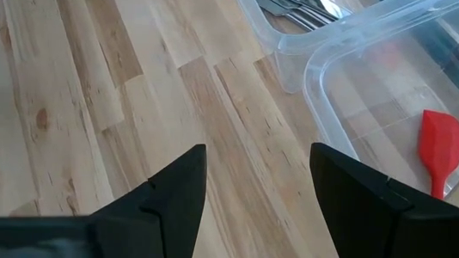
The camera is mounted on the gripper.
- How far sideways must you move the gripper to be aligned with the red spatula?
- right 200 millimetres
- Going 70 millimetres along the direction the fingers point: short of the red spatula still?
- yes
